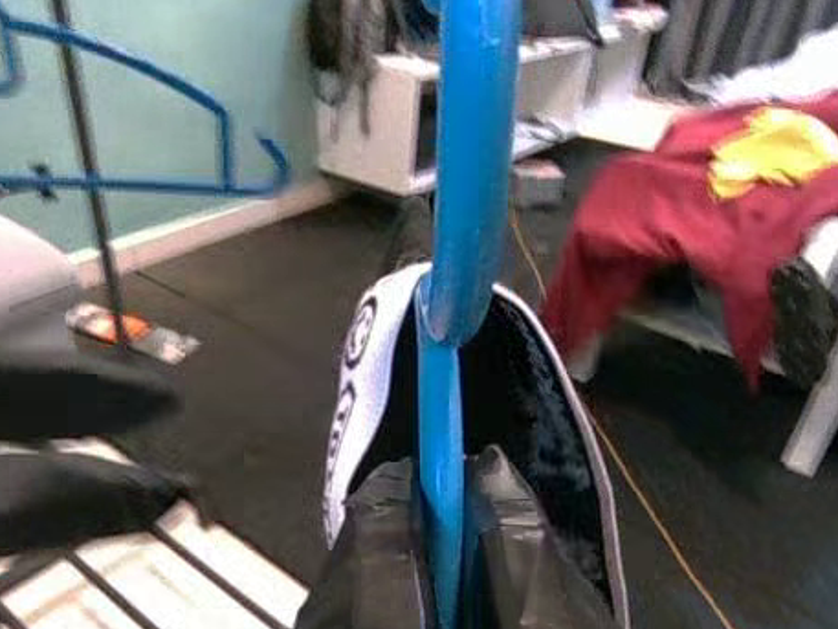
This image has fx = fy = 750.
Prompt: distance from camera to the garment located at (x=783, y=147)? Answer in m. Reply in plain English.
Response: Along the camera's viewing axis, the garment located at (x=783, y=147) is 1.225 m out.

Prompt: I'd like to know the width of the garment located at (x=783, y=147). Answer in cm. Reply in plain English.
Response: The physical width of the garment located at (x=783, y=147) comes out to 19.5 cm.

